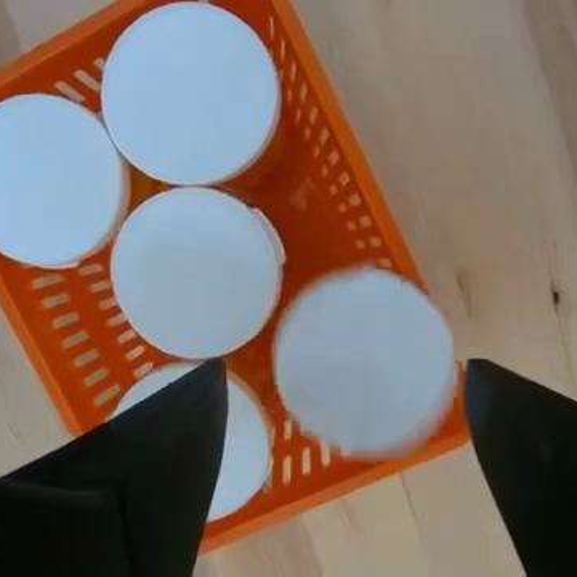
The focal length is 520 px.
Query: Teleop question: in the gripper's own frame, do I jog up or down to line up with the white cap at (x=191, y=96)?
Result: For pointing at the white cap at (x=191, y=96), the required vertical shift in the tool frame is up.
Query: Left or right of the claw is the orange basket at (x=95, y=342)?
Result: Left.
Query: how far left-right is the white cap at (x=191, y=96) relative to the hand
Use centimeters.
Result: Roughly 3.8 centimeters to the left for the white cap at (x=191, y=96).
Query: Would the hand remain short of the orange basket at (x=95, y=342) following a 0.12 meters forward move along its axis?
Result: No.
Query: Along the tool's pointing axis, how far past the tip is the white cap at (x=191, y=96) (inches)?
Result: 1.6 inches.
